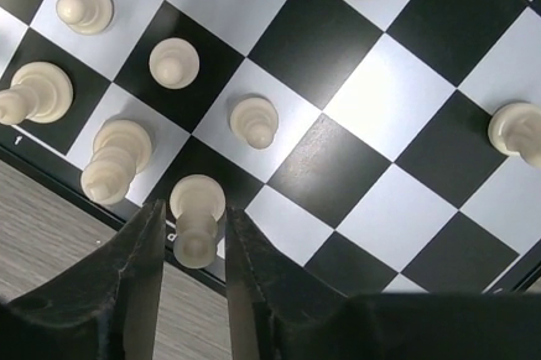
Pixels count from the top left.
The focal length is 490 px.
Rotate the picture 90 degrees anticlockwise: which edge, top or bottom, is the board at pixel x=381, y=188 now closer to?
top

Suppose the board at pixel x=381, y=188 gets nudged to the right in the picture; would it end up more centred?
no

